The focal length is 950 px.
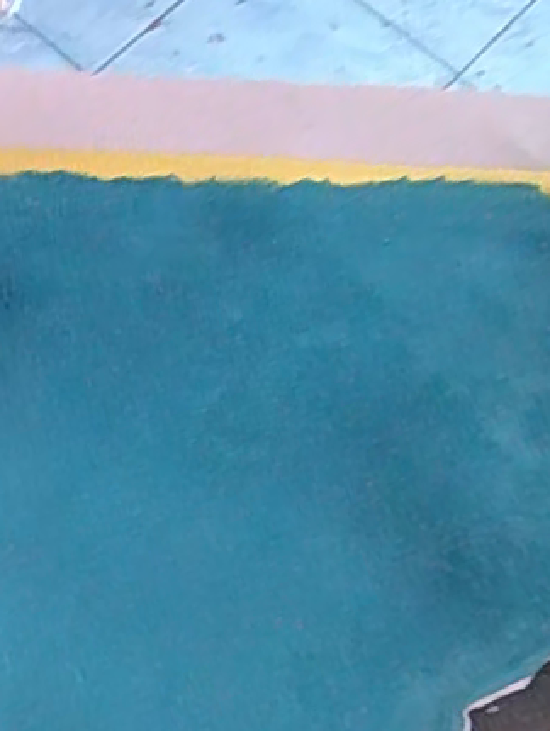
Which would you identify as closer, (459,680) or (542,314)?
(459,680)

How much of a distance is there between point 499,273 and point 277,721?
0.834 ft

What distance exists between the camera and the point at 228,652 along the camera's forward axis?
45.1cm

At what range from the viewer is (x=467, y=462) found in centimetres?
47.7

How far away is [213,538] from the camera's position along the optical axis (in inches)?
18.27

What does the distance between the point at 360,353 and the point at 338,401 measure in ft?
0.093

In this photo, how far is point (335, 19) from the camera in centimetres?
140.3

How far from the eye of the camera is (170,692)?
0.443 m

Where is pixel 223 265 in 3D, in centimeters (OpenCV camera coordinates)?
(-2.8, -5.4, 50.5)

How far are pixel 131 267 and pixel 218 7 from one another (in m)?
1.050

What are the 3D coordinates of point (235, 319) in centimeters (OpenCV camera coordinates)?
(-2.1, -2.4, 49.7)

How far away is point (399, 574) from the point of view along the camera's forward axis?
1.511 feet

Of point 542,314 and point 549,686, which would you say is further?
point 542,314

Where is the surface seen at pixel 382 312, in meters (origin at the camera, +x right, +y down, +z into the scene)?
(0.056, -0.028, 0.502)

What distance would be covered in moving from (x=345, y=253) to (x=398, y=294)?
3.6cm

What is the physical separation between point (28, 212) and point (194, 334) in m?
0.112

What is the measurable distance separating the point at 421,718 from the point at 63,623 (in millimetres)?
172

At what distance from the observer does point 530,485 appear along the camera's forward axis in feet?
1.567

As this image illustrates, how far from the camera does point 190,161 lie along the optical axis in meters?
0.521

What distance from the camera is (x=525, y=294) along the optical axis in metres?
0.509
